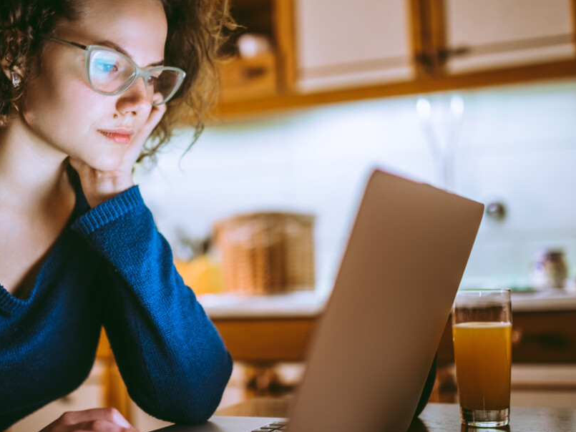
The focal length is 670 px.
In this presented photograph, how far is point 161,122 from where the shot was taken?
119cm

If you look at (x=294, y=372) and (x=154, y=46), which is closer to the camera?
(x=154, y=46)

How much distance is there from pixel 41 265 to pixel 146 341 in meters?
0.20

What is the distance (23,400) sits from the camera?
937mm

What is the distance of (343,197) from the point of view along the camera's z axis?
2.58 m

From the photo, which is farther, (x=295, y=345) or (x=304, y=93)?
(x=304, y=93)

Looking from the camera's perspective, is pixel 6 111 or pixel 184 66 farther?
pixel 184 66

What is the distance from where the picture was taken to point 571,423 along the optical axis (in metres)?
0.77

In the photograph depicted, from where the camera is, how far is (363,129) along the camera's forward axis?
8.36 feet

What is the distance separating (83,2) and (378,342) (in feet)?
2.14

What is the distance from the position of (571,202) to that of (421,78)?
66 centimetres

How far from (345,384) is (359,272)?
0.29 ft

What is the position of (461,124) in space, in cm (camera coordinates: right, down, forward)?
(61, -32, 242)

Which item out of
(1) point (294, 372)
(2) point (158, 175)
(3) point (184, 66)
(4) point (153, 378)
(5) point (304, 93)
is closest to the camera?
(4) point (153, 378)

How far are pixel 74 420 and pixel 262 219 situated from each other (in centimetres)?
165

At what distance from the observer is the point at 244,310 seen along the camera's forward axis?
6.73 ft

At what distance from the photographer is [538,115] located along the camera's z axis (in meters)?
2.36

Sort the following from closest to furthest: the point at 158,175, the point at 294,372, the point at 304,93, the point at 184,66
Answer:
1. the point at 184,66
2. the point at 294,372
3. the point at 304,93
4. the point at 158,175

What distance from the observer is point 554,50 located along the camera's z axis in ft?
6.89

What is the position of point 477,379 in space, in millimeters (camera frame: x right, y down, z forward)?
(202, 175, 731)

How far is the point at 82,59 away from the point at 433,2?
62.6 inches

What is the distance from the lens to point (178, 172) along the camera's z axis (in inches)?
110

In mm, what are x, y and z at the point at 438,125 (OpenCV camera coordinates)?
(533, -322, 2441)
